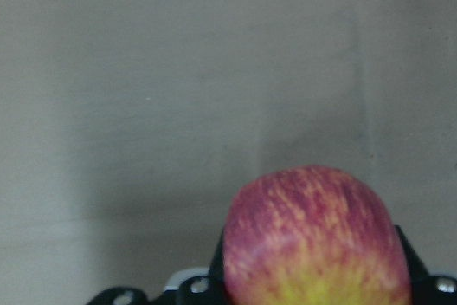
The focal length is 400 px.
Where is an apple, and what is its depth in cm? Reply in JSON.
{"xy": [314, 252], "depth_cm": 10.7}
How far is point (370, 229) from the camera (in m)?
0.113
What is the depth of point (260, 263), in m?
0.109
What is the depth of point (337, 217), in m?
0.113
